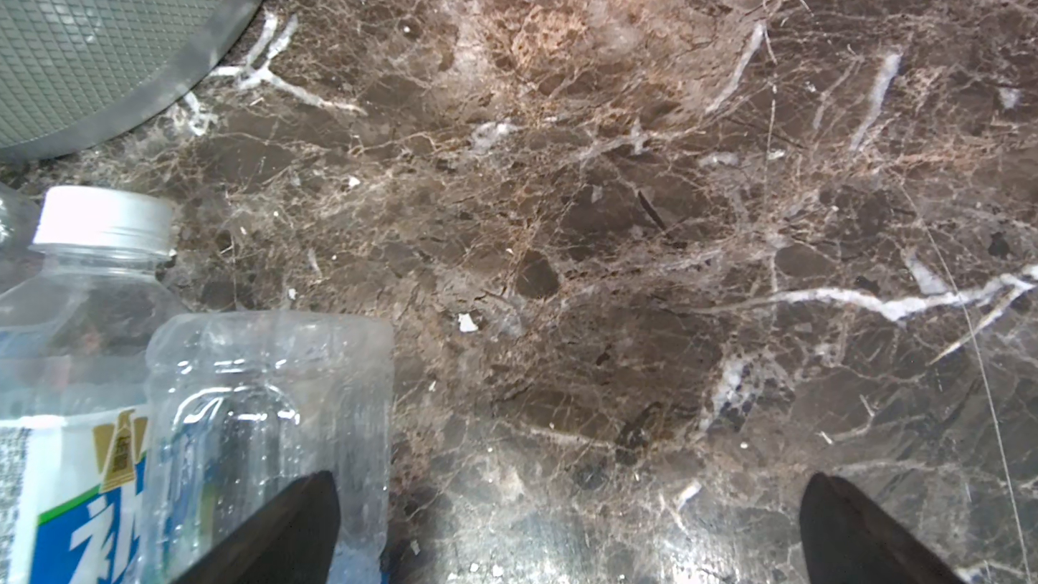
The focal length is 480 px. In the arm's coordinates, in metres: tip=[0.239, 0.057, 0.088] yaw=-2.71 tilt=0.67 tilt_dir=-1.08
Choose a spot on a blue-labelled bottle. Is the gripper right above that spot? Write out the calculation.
Blue-labelled bottle: pixel (70, 527)
Going straight down, the gripper lands at: (571, 426)
Gap right in the image ~ -0.121 m
Gap up in the image ~ -0.012 m
Image right, in the arm's axes = (cos(yaw), sin(yaw)) = (cos(-2.71), sin(-2.71)) = (-0.908, -0.418)
Image up, in the arm's axes = (-sin(yaw), cos(yaw)) = (0.418, -0.908)
Move = gap right * image right + gap up * image up = -0.121 * (-0.908, -0.418) + (-0.012) * (0.418, -0.908) = (0.105, 0.061) m
New position = tip + move = (0.239, 0.057) + (0.105, 0.061) = (0.344, 0.118) m
Distance to move = sqrt(0.105**2 + 0.061**2) = 0.121 m
Lined up (within 0.02 m)? 0.121 >= 0.02, so no
